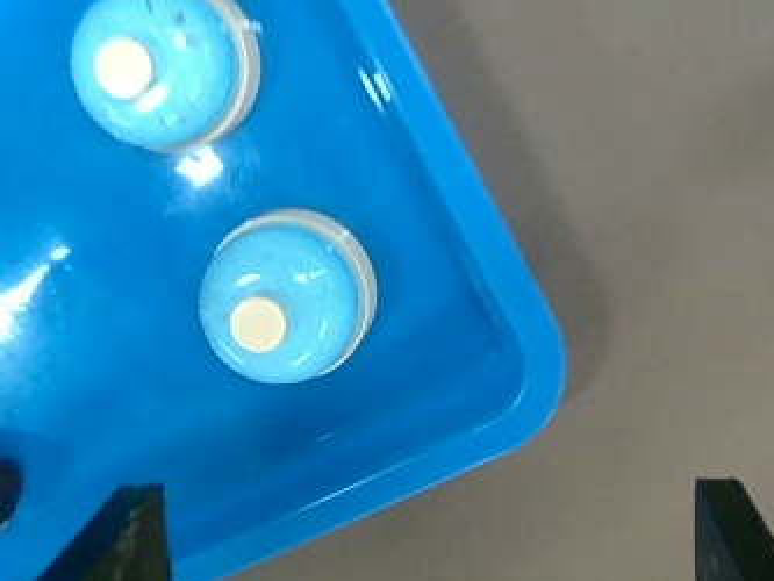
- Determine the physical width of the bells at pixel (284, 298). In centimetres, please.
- ~6.2 centimeters
